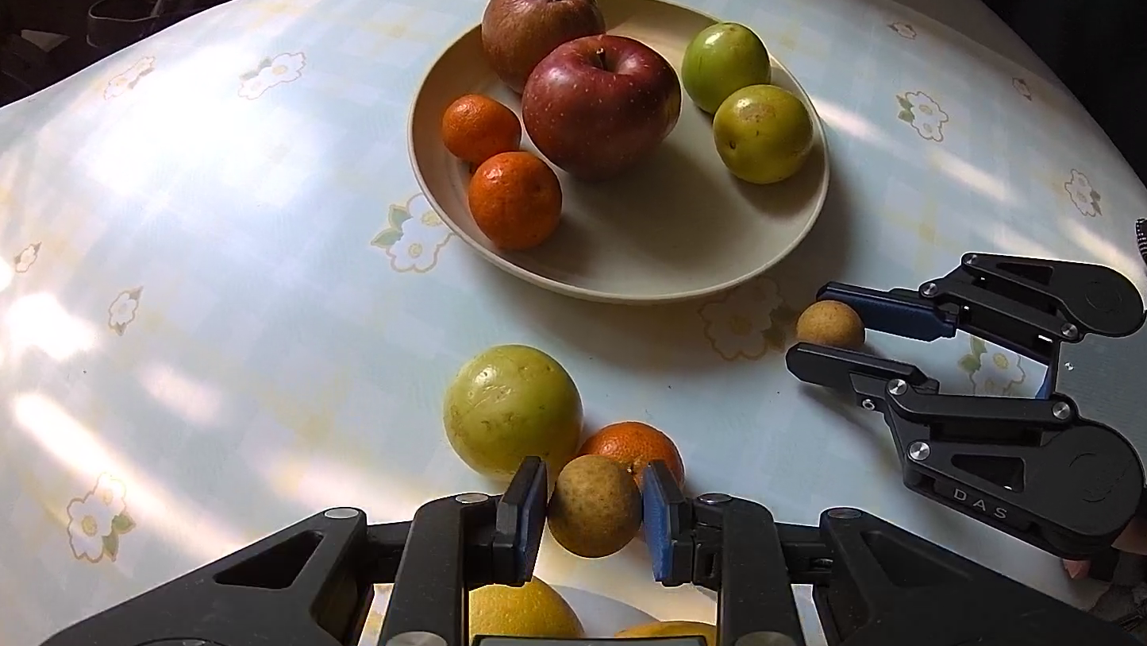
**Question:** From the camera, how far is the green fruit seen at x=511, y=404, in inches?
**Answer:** 6.6 inches

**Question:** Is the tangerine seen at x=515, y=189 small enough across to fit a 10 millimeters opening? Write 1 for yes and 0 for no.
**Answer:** 0

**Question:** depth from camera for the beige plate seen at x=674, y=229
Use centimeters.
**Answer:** 23.8 centimeters

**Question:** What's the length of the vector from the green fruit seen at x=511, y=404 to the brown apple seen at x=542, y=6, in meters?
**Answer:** 0.163 meters

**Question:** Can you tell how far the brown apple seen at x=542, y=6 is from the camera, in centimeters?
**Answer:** 21.9 centimeters

